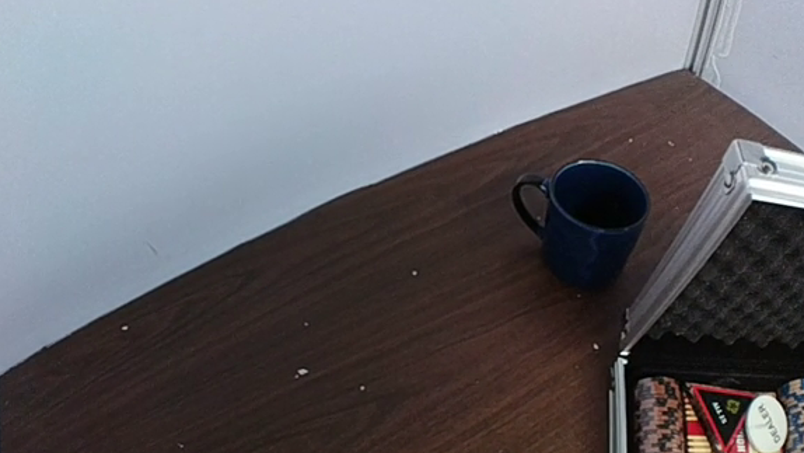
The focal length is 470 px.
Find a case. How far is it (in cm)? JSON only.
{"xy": [745, 303], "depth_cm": 27.2}
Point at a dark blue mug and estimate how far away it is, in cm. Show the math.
Pixel: (600, 204)
Endpoints: (563, 167), (620, 269)
Size in pixels = √((620 - 563)² + (269 - 167)²) = 117 px
Physical size ≈ 10.2 cm
Depth = focal length × physical size / size in pixels = 470 × 10.2 / 117 = 41.0 cm
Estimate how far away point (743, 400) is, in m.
0.298
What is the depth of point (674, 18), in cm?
58.8
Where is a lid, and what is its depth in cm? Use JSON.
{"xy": [755, 268], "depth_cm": 23.2}
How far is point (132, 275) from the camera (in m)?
0.440
